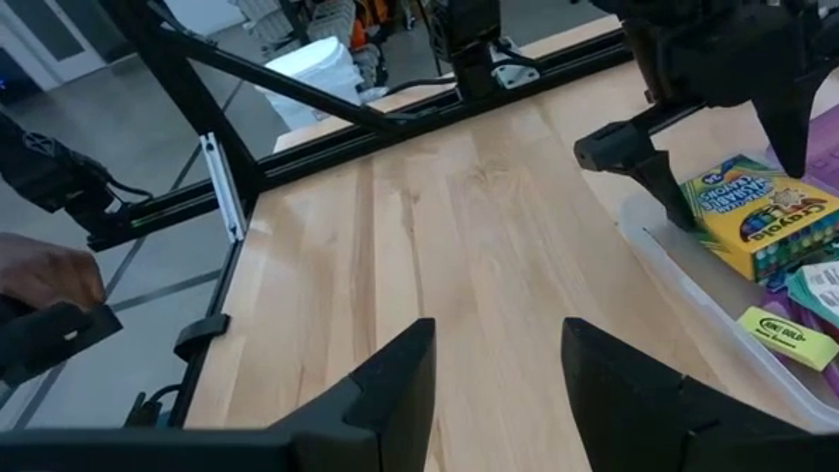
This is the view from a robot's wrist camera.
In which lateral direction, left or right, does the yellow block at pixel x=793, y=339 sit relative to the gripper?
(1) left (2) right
(2) right

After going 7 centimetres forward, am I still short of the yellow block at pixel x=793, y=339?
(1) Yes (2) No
(1) Yes

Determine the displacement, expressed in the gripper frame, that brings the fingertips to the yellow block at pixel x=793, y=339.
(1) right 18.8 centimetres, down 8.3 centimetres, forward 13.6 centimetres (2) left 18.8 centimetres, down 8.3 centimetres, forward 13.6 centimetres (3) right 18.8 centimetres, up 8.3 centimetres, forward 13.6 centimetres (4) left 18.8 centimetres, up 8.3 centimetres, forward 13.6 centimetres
(1) right 18.8 centimetres, down 8.3 centimetres, forward 13.6 centimetres

